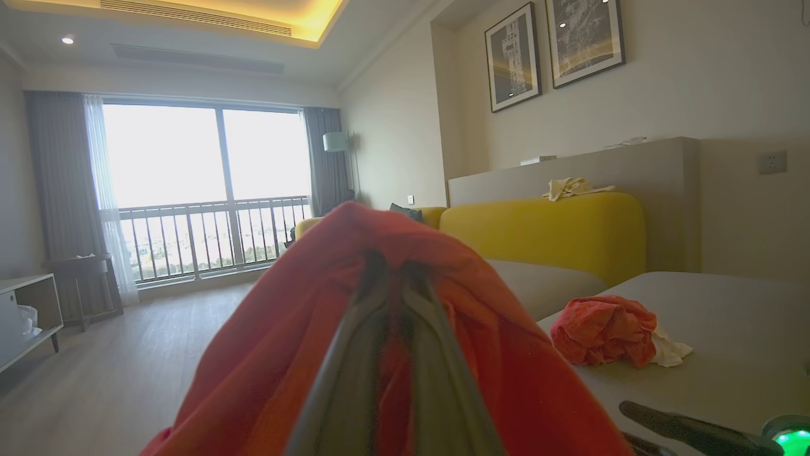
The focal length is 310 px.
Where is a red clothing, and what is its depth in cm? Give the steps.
Pixel: (603, 328)
Edges: (551, 328), (651, 332)
Apparent size = √((651 - 551)² + (332 - 328)²) = 100 px
Actual size ≈ 16.3 cm
Depth = focal length × actual size / apparent size = 310 × 16.3 / 100 = 50.5 cm
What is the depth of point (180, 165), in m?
3.180
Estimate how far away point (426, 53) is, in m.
2.591
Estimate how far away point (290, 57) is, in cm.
318.0
